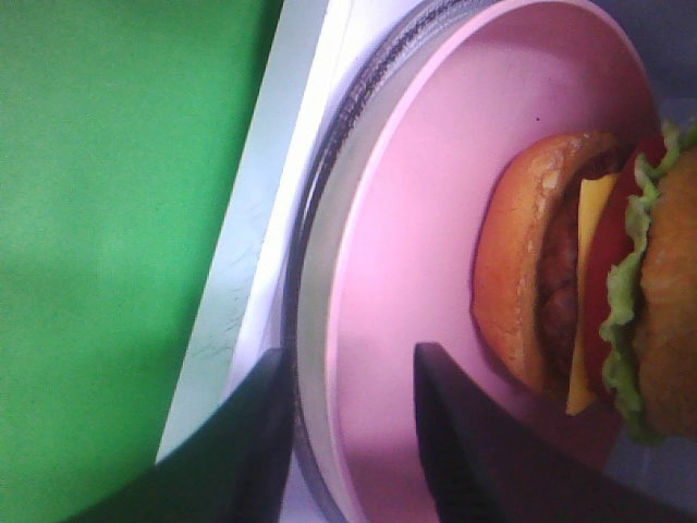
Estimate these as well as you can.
Looking at the point at (170,144) and the point at (5,211), what sits nearer the lens is the point at (5,211).
From the camera's viewpoint, the closer of the point at (497,109) and the point at (313,31) is the point at (313,31).
Looking through the camera, the point at (220,361) is about 14.9 cm away.
Seen from the camera, the point at (601,330) lies at a depth of 16.2 cm.
